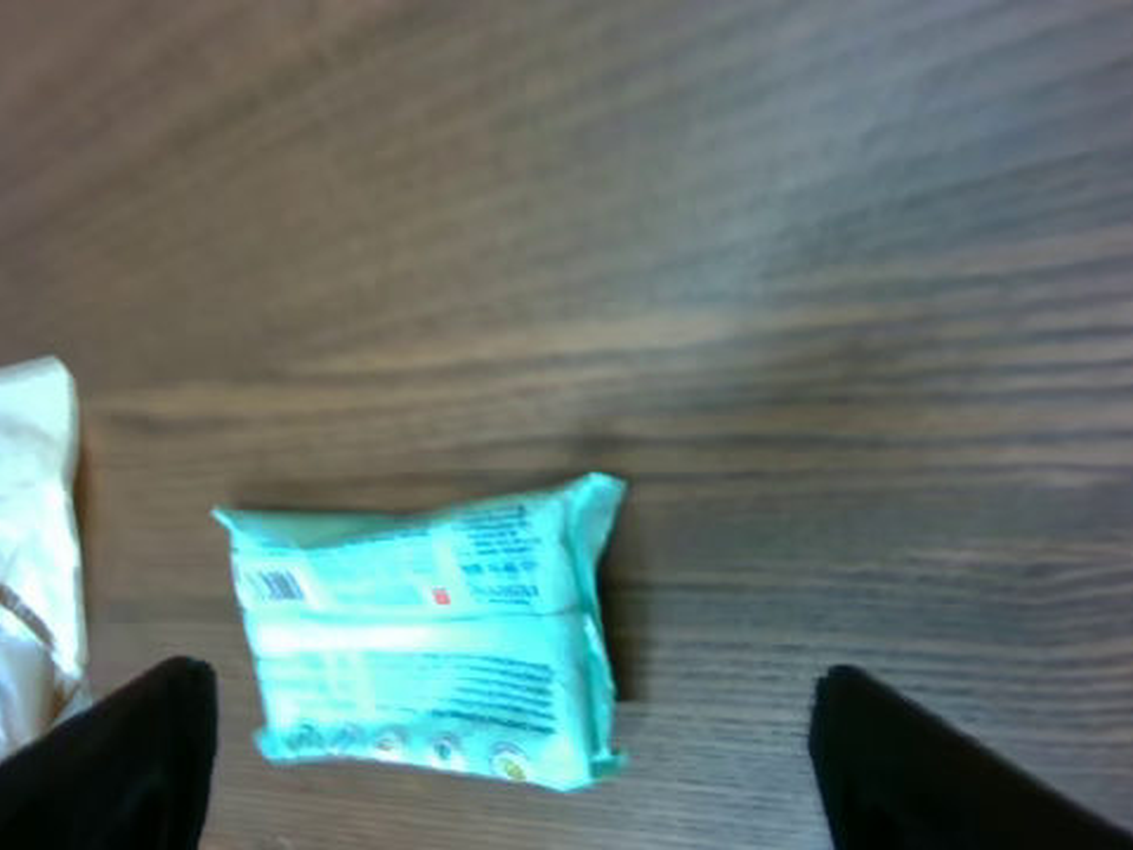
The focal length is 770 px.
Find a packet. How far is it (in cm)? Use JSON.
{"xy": [418, 615], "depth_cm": 20.3}
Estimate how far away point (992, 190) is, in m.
0.164
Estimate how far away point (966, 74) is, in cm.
16.3
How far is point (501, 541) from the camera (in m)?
0.187
